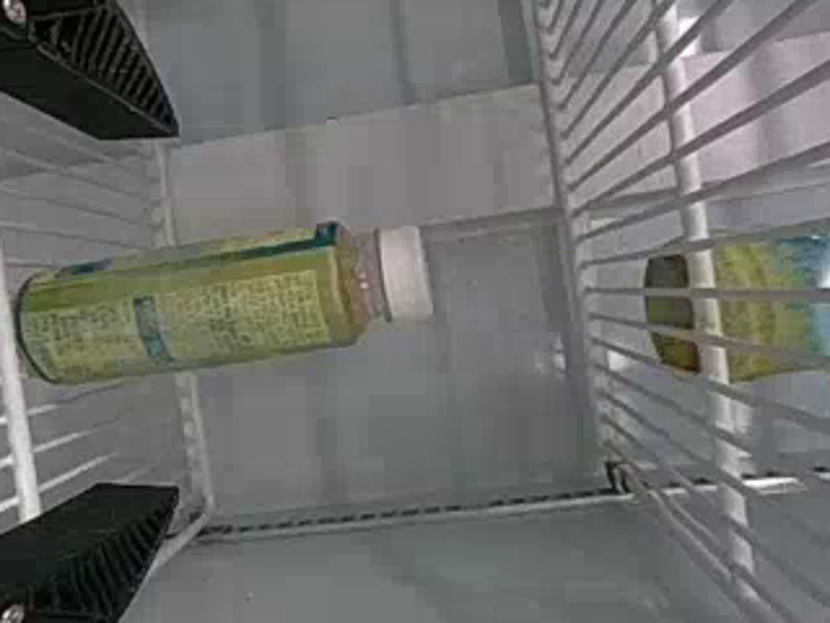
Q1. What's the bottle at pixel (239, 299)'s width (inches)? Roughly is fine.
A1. roughly 2 in

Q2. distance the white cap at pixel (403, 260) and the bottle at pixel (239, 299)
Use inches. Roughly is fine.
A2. roughly 3 in

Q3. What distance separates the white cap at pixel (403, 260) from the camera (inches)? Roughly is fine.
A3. roughly 9 in

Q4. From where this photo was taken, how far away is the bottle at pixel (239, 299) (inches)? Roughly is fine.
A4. roughly 9 in

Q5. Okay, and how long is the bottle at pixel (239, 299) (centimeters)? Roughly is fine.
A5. roughly 18 cm

